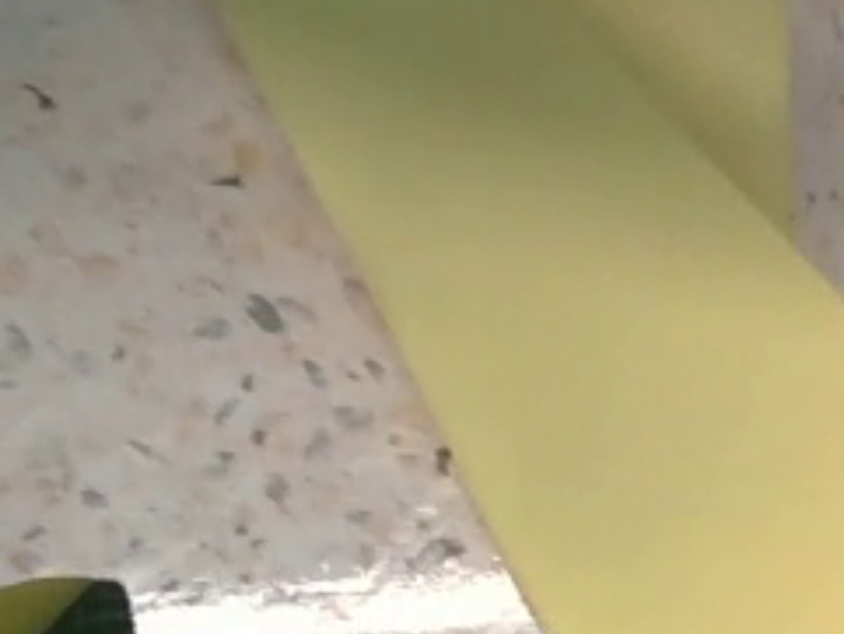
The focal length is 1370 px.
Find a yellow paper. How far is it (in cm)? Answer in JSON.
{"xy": [677, 429], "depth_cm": 17.3}
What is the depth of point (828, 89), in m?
0.175
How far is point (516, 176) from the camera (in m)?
0.159
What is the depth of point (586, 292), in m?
0.165
